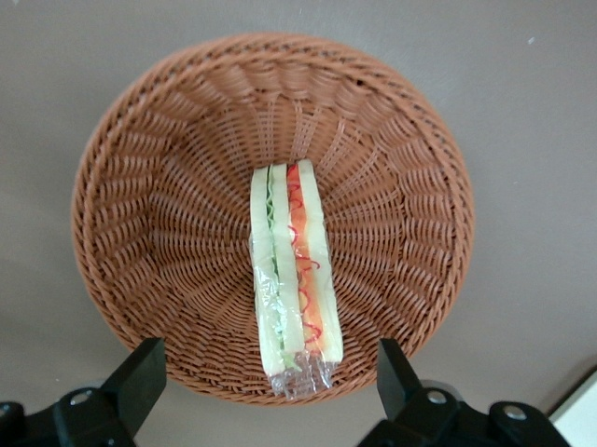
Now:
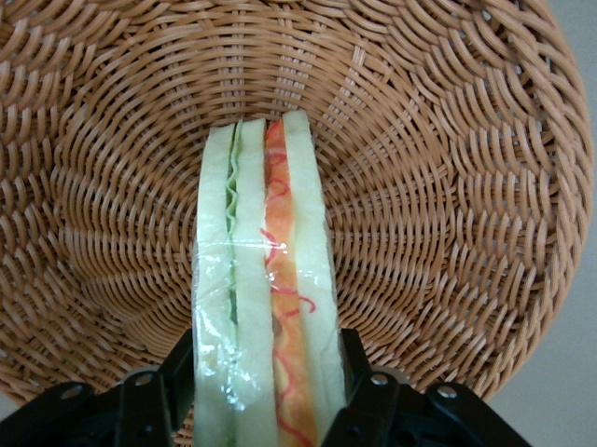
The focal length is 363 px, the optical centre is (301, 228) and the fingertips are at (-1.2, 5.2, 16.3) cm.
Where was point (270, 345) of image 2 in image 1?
[297, 285]
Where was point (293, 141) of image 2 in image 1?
[304, 177]
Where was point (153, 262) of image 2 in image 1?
[212, 252]
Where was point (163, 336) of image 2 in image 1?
[213, 305]
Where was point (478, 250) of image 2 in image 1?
[419, 244]
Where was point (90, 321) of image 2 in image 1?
[164, 295]
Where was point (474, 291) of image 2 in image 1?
[417, 270]
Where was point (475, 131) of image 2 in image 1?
[410, 171]
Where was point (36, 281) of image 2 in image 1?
[136, 266]
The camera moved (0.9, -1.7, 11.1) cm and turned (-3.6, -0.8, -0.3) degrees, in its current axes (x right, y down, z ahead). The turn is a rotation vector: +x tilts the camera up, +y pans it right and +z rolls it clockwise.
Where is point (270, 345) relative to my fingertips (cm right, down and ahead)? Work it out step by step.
In image 1: (297, 285)
Lens distortion: small
With the camera's turn undone = (297, 285) rotated by (3.6, 0.8, 0.3) degrees = (302, 262)
Disparity in y = 262 - 345 = -83 px
Pixels from centre = 262 - 228 = 34 px
Depth = (focal length * move down - pixels from centre * move ahead) / disparity = (363 * (-1.7) - 34 * 11.1) / (-83) = (-617.1 - 377.4) / (-83) = -994.5 / (-83) = 12.0 cm
Right of the camera = (x - centre x) * depth / focal length = (270 - 301) * 12.0 / 363 = -1.0 cm
Down from the camera = (y - centre y) * depth / focal length = (345 - 228) * 12.0 / 363 = 3.9 cm
Offset = (right, down, depth) - fingertips = (-1.0, 3.9, 12.0) - (-1.2, 5.2, 16.3) = (0.2, -1.3, -4.3) cm
Is that point where the fingertips would close? no
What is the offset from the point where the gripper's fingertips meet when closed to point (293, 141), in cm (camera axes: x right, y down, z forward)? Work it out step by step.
In image 1: (304, 177)
Lens distortion: small, but the shift is too small to rely on once the turn is undone
Depth: about 15.2 cm
Right of the camera = (x - centre x) * depth / focal length = (293 - 301) * 15.2 / 363 = -0.3 cm
Down from the camera = (y - centre y) * depth / focal length = (141 - 228) * 15.2 / 363 = -3.6 cm
Offset = (right, down, depth) - fingertips = (-0.3, -3.6, 15.2) - (-1.2, 5.2, 16.3) = (0.9, -8.8, -1.1) cm
Is that point where the fingertips would close? no
